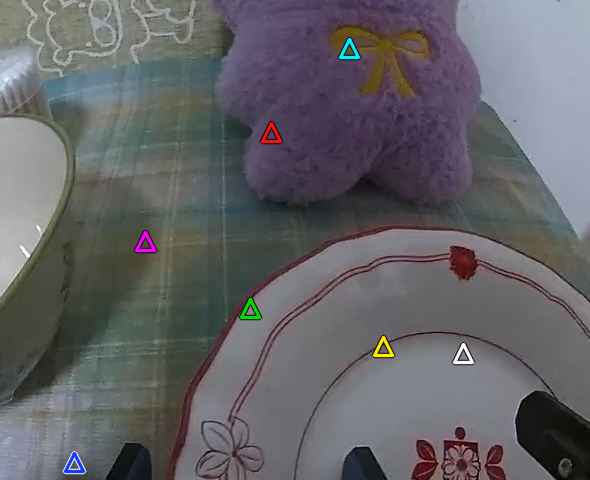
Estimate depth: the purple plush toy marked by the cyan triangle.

Depth: 16.2 centimeters.

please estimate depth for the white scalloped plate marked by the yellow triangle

The white scalloped plate marked by the yellow triangle sits about 14.0 centimeters away.

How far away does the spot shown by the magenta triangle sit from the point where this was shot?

About 17.7 centimeters from the camera.

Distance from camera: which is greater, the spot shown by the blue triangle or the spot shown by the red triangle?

The farther one is the spot shown by the red triangle.

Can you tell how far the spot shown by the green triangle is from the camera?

Close to 12.0 centimeters.

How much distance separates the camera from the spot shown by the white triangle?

Around 14.7 centimeters.

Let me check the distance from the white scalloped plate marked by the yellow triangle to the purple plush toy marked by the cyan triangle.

Straight line: 12.0 centimeters.

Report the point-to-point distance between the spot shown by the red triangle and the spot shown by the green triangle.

Approximately 9.2 centimeters.

